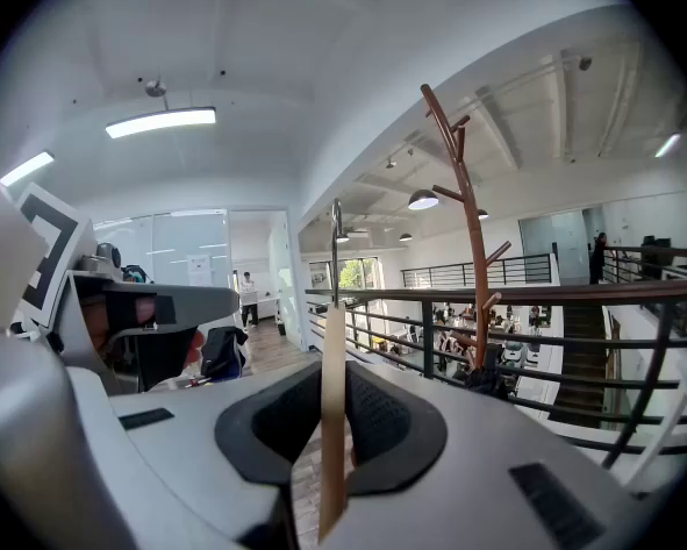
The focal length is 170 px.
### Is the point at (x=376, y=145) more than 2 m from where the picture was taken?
No.

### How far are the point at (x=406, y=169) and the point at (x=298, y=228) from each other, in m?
Around 2.96 m, point to point.

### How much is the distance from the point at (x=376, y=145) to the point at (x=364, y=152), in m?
Looks like 0.13 m.

